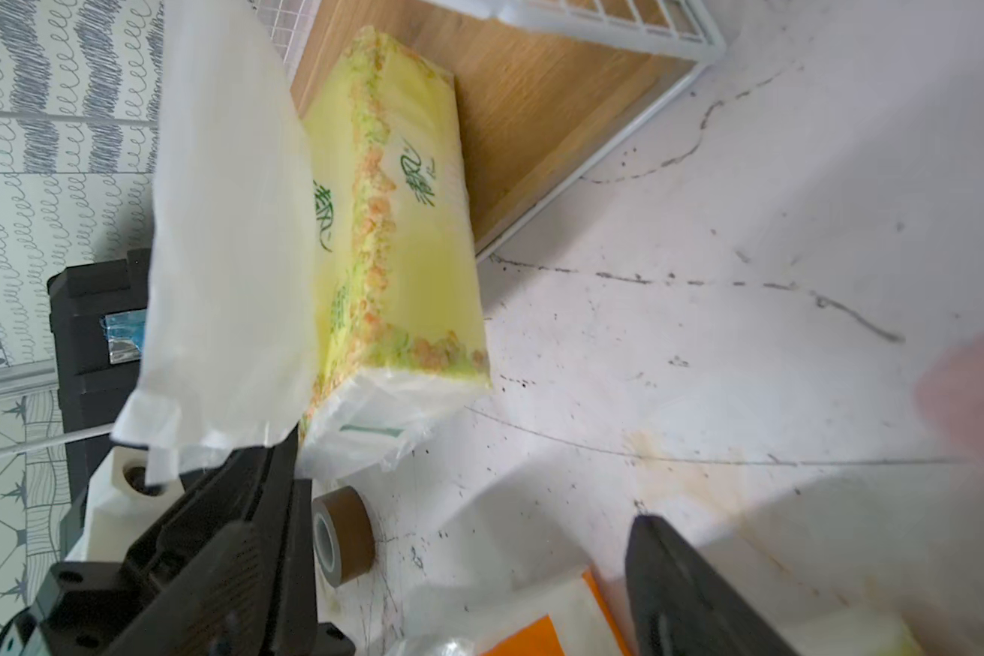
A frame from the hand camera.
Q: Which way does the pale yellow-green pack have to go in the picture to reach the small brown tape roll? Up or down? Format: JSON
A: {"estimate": "down"}
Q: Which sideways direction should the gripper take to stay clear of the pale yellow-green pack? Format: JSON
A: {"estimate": "right"}
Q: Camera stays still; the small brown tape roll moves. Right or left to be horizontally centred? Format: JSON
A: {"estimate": "right"}
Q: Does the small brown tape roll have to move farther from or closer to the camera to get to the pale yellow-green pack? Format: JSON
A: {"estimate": "closer"}
